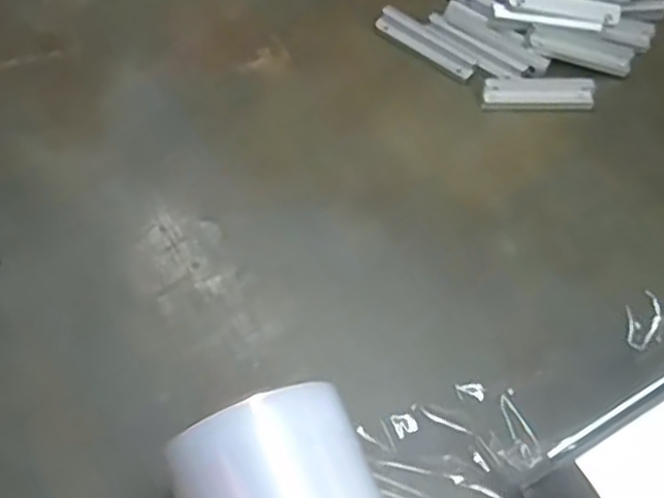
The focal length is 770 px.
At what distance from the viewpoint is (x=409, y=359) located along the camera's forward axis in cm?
56.7

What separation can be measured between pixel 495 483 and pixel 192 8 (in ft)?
1.572

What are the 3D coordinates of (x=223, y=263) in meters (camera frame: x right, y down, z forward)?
(-0.084, 0.012, 0.597)

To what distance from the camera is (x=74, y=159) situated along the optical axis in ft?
2.098

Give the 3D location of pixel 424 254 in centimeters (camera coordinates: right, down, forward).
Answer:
(7.4, 0.5, 60.6)

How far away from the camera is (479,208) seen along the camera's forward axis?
2.050 feet

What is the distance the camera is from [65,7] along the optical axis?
0.706 m

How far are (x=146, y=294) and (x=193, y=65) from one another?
0.220 metres

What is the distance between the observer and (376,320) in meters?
0.579

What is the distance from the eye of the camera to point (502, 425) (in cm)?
54.7

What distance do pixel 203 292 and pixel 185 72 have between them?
211 millimetres

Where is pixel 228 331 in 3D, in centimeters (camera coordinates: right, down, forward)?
(-7.7, 6.1, 57.4)

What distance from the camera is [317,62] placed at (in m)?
0.693

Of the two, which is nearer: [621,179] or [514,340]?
[514,340]

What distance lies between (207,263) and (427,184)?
0.621 ft

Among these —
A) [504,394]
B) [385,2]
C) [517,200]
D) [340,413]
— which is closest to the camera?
[340,413]

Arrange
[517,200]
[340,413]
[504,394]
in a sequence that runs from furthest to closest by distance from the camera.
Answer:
1. [517,200]
2. [504,394]
3. [340,413]

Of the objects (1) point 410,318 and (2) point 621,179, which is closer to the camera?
(1) point 410,318

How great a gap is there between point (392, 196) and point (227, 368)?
0.635ft

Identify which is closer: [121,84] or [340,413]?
[340,413]

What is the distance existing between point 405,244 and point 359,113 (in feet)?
0.428

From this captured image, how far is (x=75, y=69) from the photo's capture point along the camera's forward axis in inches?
26.89

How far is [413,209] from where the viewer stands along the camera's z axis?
623 millimetres
